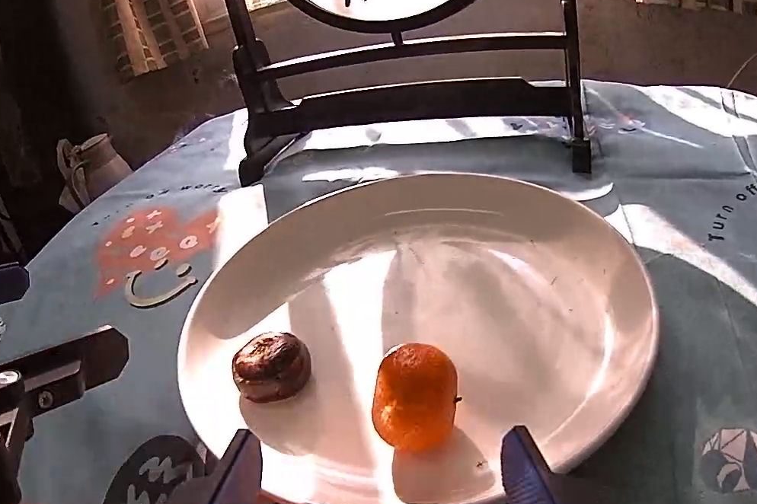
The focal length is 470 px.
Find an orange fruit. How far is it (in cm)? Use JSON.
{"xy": [418, 378], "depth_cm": 17.5}
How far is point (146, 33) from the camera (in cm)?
92.4
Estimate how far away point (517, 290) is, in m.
0.266
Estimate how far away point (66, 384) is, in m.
0.112
